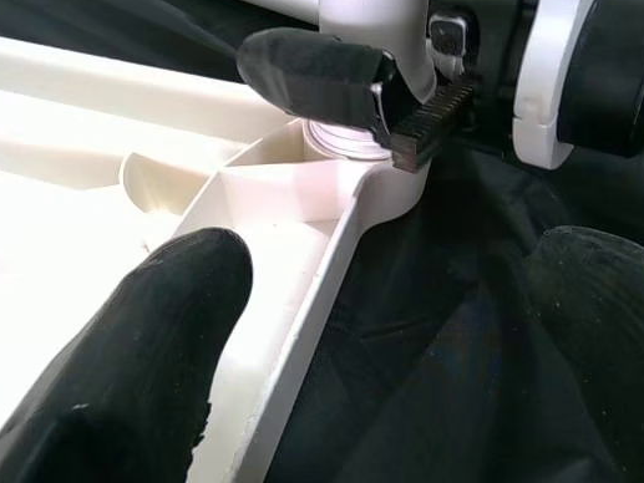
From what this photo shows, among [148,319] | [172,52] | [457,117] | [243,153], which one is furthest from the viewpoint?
[172,52]

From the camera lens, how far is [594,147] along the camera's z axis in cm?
12.6

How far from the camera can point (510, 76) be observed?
127 millimetres

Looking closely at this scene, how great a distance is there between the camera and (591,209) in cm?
21.5

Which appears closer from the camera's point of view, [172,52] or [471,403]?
[471,403]

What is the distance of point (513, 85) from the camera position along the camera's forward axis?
127mm

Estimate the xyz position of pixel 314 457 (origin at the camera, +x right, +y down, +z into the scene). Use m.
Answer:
(-0.002, 0.065, 0.154)

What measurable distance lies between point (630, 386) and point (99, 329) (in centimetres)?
7.2

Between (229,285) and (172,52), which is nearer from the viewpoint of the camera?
(229,285)

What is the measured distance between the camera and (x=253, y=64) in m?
0.15

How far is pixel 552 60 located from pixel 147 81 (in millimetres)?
177

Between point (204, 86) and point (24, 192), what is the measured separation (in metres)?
0.09

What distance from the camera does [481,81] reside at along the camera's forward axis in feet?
0.44

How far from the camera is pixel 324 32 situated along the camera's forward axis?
0.15 meters

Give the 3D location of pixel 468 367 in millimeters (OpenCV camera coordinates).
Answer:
(50, 43, 170)

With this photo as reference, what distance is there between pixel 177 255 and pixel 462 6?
0.10 meters

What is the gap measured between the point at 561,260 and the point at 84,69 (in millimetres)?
230

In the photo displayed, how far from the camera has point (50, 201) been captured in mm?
216

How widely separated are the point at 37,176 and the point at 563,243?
22.7 centimetres

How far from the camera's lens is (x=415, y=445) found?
0.511 feet

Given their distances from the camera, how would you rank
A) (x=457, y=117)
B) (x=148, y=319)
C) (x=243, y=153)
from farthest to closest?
(x=243, y=153)
(x=457, y=117)
(x=148, y=319)

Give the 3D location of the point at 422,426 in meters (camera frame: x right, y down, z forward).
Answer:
(0.032, 0.059, 0.159)

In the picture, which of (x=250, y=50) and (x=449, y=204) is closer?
(x=250, y=50)
